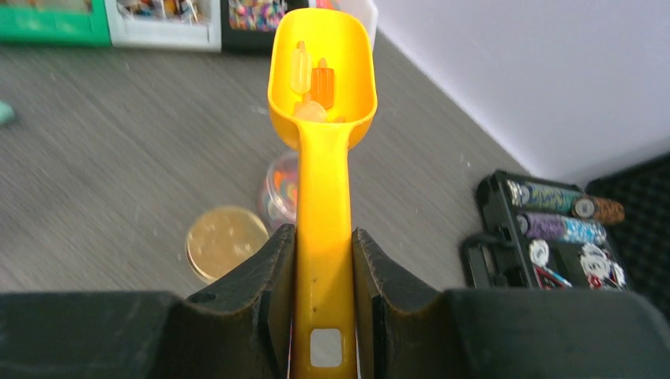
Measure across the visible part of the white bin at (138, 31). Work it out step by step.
Real size ≈ 12.0 cm
Opposite edges: (109, 25), (220, 25)
Size in pixels = 220 - 109 = 111 px
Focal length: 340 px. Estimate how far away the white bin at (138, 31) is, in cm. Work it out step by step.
Distance from the camera = focal length · real size / size in pixels = 340 · 12.0 / 111 = 36.8 cm
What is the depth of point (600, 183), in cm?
57.5
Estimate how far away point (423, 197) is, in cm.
50.4
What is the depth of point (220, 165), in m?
0.395
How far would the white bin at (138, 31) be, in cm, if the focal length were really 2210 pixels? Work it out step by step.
Distance from the camera = focal length · real size / size in pixels = 2210 · 12.0 / 111 = 238.9 cm
